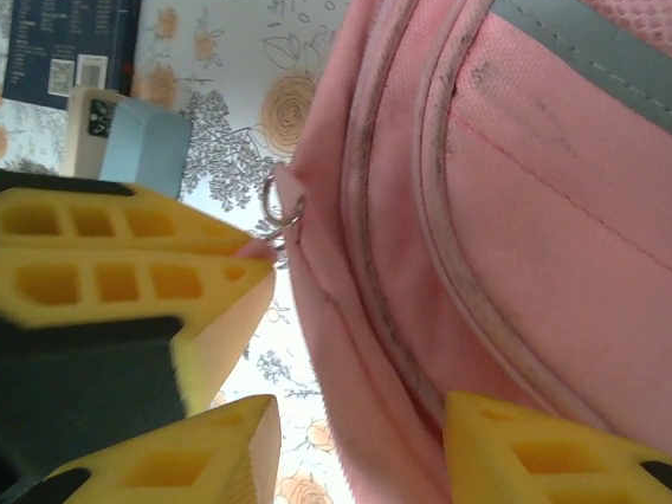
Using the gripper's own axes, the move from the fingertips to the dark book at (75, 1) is 7.5 inches left, 3.4 inches up and 11.1 inches forward.
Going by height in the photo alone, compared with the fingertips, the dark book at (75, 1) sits higher.
